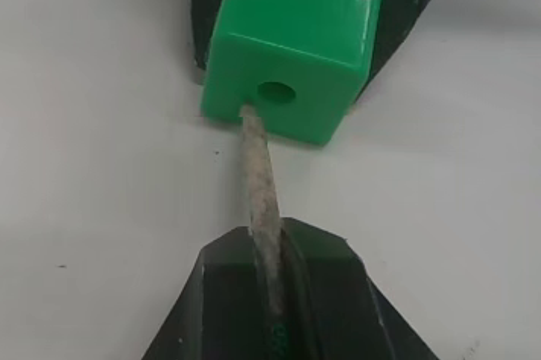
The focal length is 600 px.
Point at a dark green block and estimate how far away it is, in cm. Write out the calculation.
Position in the image: (294, 31)
Edge pixels: (217, 15), (372, 55)
Span in pixels = sqrt((372 - 217)^2 + (55 - 15)^2) = 160 px
Actual span: about 3.0 cm
Depth = focal length * actual span / span in pixels = 600 * 3.0 / 160 = 11.2 cm
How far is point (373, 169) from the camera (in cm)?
12.8
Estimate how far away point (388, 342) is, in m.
0.066
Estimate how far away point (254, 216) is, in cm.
10.2
